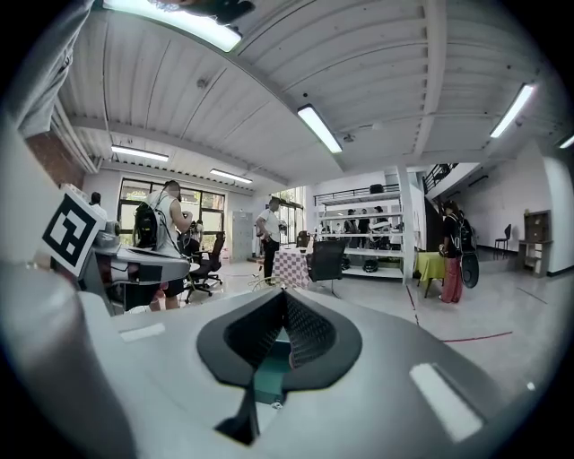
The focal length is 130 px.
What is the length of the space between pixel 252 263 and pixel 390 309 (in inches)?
163.37

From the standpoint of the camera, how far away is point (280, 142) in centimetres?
256.4

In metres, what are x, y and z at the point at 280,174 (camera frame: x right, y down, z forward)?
(-0.142, -1.573, 4.169)

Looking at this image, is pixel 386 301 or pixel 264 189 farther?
pixel 264 189

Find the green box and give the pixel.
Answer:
[268,377]

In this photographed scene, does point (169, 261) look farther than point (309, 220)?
No

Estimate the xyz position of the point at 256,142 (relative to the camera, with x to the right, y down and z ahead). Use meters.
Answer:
(-0.595, -1.680, 2.550)

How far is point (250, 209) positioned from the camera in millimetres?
5648

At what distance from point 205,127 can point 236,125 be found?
1.878 ft

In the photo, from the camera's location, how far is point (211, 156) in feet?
8.473

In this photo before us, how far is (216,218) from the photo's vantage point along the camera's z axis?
15.872ft

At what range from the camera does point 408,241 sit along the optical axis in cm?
239.8

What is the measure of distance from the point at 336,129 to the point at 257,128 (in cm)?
143.2

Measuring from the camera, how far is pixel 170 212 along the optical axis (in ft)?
3.407

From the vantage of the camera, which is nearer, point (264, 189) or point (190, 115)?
point (190, 115)

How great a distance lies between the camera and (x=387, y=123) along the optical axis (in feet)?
5.343

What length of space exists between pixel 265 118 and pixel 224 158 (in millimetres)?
1464

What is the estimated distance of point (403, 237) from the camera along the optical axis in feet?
8.336
